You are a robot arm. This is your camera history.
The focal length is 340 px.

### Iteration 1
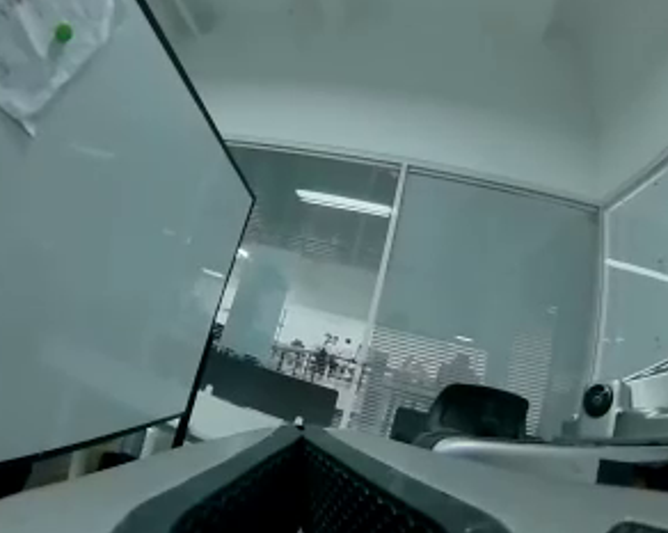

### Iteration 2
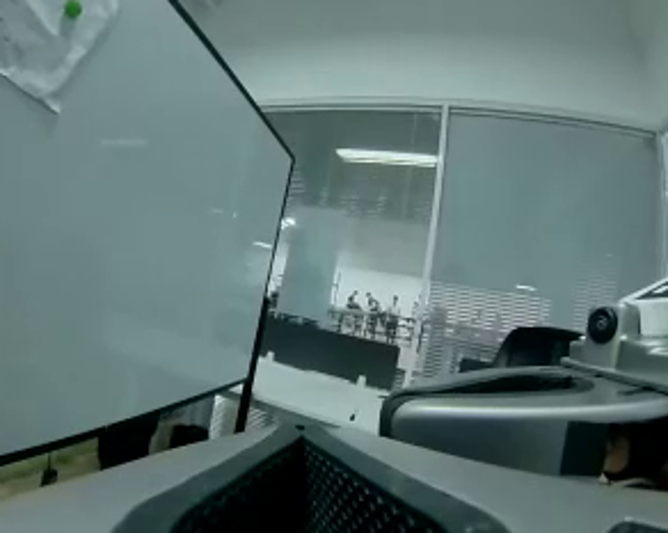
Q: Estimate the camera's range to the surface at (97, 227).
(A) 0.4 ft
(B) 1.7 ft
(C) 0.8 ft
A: (B)
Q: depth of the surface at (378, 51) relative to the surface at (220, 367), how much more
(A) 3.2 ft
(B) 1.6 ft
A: (A)
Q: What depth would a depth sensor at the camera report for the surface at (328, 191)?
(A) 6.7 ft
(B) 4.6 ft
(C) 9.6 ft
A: (A)
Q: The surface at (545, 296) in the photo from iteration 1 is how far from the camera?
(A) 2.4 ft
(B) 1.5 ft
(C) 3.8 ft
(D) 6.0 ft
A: (D)
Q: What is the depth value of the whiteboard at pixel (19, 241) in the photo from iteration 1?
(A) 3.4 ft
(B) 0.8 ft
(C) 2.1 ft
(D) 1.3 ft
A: (D)
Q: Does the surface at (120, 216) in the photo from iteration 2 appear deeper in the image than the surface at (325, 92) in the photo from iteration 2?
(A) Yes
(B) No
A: (B)
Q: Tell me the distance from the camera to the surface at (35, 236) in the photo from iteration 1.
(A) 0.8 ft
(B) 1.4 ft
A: (B)
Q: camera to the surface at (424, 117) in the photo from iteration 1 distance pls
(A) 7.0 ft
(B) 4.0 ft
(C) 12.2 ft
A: (A)
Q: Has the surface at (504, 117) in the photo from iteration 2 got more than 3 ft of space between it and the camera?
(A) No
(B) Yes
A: (B)
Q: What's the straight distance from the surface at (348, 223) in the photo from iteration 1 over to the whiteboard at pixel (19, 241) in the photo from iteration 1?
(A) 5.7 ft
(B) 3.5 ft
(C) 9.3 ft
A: (A)
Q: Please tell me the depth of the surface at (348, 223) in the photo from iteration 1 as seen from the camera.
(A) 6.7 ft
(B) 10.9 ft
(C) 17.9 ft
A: (A)
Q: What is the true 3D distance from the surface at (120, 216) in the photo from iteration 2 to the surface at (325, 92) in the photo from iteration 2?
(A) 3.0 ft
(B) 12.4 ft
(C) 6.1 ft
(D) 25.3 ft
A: (C)
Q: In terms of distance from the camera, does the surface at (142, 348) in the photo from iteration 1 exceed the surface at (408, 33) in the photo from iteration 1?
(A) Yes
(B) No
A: (B)
